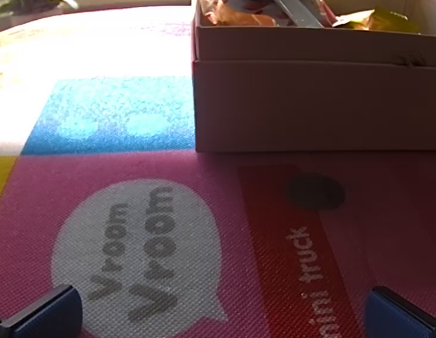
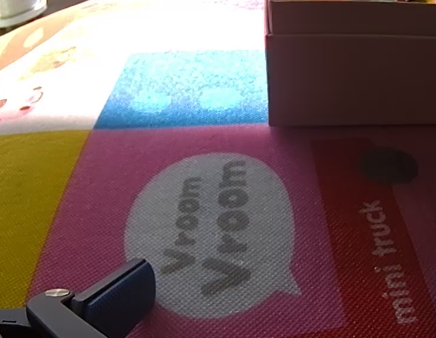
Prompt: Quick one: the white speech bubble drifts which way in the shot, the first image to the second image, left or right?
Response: Right.

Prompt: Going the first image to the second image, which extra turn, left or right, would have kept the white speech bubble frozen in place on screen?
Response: Right.

